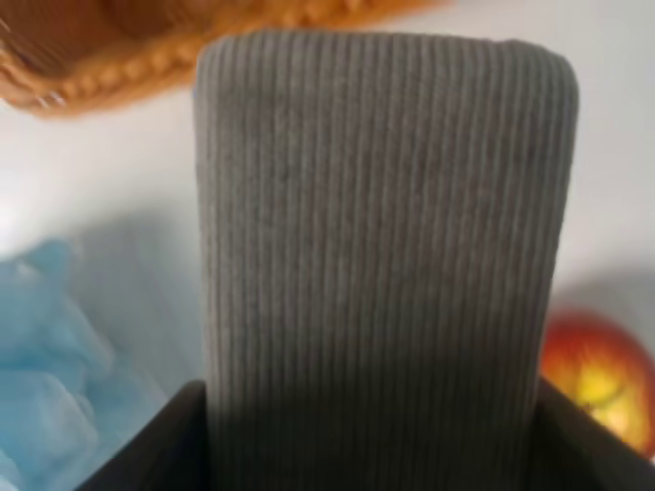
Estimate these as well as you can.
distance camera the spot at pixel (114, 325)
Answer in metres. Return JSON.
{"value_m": 0.334}
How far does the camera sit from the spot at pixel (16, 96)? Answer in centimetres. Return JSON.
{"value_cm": 23.4}
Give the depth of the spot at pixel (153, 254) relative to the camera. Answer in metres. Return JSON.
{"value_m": 0.334}
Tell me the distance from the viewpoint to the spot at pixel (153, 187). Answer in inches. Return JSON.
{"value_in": 13.1}
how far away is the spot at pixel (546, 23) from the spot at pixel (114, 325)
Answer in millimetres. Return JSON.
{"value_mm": 276}
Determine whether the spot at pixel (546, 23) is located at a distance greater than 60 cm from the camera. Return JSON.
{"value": false}
